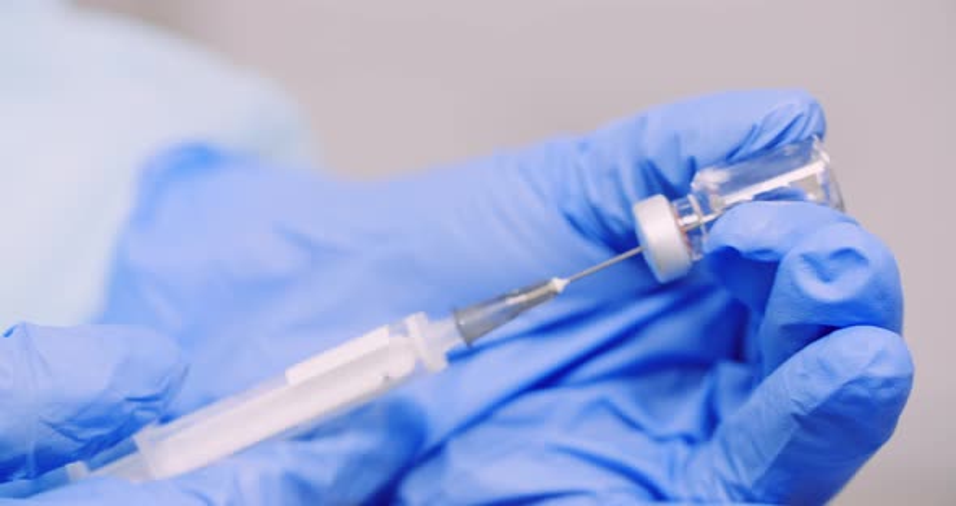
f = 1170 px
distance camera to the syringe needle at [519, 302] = 7.3 in
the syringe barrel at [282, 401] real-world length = 2.5 in
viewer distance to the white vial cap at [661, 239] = 7.0 in
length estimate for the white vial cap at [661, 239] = 0.5 in
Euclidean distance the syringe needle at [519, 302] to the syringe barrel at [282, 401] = 1.6 in
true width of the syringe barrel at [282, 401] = 0.3 in
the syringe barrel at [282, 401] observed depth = 7.3 in
